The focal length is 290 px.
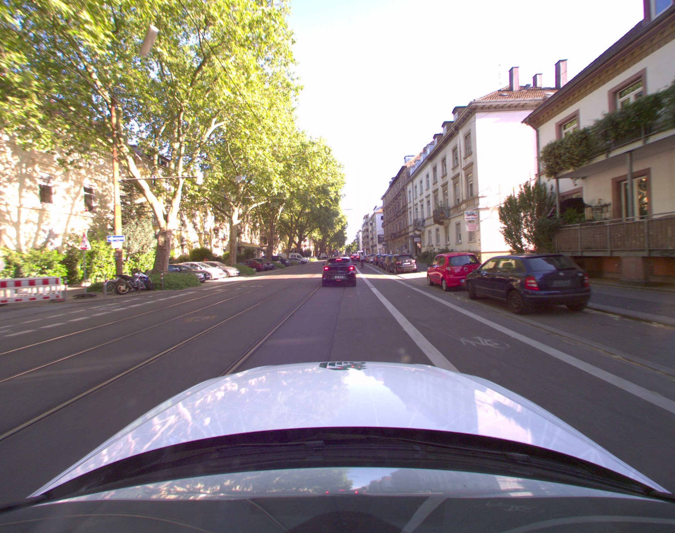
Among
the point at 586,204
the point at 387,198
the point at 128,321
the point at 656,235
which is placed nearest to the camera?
the point at 128,321

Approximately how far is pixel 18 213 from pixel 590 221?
107ft

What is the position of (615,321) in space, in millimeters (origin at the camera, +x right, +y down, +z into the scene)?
(5686, 1105, 5868)

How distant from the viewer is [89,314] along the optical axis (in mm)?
8866

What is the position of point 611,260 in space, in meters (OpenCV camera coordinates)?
(10.69, -0.24, 11.08)

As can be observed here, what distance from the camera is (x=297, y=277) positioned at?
807 inches

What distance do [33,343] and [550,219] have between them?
674 inches

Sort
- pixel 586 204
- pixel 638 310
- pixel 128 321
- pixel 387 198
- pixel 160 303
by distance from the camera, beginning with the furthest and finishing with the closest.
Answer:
pixel 387 198 → pixel 586 204 → pixel 160 303 → pixel 128 321 → pixel 638 310

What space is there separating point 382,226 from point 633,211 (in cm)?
6470

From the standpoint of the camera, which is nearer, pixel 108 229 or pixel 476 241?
pixel 476 241

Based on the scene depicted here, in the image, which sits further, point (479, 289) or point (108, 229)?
point (108, 229)

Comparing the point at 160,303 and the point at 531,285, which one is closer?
the point at 531,285

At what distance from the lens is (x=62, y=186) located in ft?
72.4

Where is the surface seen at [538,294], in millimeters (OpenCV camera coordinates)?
(4609, 622, 6565)

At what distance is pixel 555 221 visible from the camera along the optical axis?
11487 mm

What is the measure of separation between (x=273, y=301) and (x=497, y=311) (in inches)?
264

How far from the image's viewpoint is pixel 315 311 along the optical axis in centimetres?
768

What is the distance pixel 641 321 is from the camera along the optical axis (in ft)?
18.9

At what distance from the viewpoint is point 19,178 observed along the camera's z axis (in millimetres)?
19066

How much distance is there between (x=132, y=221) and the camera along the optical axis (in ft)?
79.2

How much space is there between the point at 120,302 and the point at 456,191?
25.9 meters

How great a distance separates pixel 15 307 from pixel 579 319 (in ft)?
60.8

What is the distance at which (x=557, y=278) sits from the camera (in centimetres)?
652
